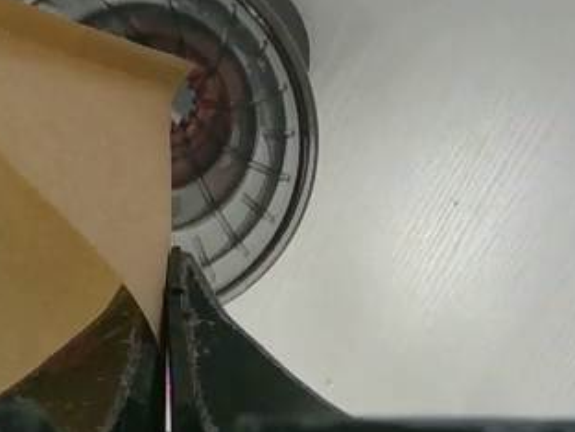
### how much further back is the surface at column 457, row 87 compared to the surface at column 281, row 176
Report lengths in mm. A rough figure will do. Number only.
184

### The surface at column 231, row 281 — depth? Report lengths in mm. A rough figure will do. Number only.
203

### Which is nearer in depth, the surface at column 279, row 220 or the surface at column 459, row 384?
surface at column 279, row 220

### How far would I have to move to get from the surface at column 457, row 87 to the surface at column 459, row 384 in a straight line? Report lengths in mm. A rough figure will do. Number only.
167

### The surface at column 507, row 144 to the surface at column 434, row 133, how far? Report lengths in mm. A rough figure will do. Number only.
37

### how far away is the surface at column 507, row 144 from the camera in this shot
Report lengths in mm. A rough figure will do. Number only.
387

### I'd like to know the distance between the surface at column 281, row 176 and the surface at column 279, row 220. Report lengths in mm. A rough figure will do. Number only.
12

